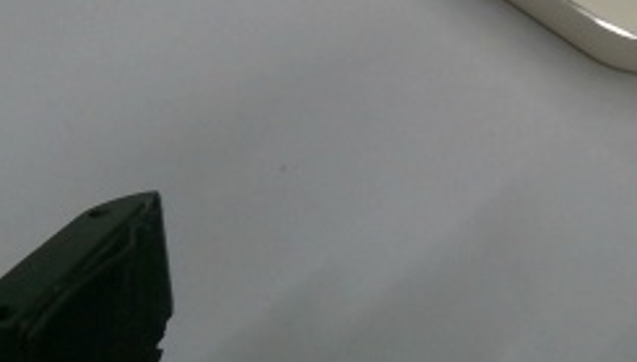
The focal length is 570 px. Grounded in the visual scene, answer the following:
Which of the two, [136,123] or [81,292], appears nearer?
[81,292]

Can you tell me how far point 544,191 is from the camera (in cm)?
14.7

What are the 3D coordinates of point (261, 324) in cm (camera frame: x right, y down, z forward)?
(-1.3, 3.3, 13.2)

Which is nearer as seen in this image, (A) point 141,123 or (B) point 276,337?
(B) point 276,337

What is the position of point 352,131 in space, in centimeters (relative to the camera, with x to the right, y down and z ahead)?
(1.0, -1.4, 16.0)

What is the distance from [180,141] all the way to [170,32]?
0.044m

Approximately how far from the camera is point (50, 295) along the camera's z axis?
0.065 metres

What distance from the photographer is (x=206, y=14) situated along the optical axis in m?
0.187

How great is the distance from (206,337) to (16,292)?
0.232 ft

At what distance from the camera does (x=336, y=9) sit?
0.186 meters

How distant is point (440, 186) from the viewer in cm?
14.9

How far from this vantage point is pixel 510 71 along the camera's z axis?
6.65 inches

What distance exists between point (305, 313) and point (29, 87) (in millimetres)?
110

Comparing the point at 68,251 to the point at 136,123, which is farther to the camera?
the point at 136,123

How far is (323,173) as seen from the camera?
0.153 meters

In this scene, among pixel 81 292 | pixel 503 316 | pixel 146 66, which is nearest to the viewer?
pixel 81 292

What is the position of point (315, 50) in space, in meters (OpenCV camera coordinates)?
(-0.001, -0.041, 0.177)

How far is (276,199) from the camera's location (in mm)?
149

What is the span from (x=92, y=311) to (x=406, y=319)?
3.08 inches

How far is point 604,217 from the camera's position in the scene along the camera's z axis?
0.142 m

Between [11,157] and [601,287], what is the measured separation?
0.521ft

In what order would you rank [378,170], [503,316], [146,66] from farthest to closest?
[146,66] > [378,170] > [503,316]
